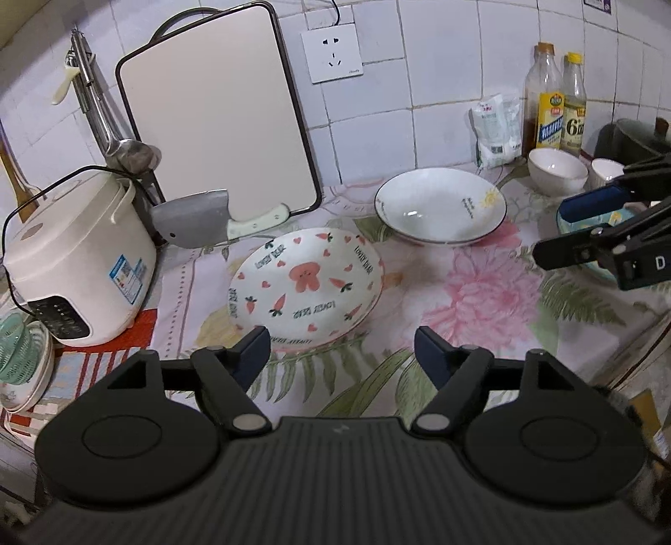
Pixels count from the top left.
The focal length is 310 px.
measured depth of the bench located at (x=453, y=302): 0.350 metres
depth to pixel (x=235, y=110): 0.428 metres
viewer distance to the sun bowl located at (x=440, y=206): 0.485 metres
